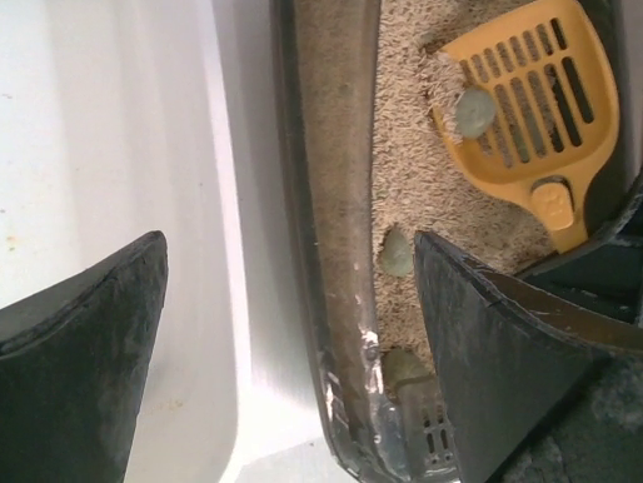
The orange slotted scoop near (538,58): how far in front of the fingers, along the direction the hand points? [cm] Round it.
17 cm
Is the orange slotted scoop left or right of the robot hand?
Right
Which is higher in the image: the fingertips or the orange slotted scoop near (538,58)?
The orange slotted scoop near (538,58)
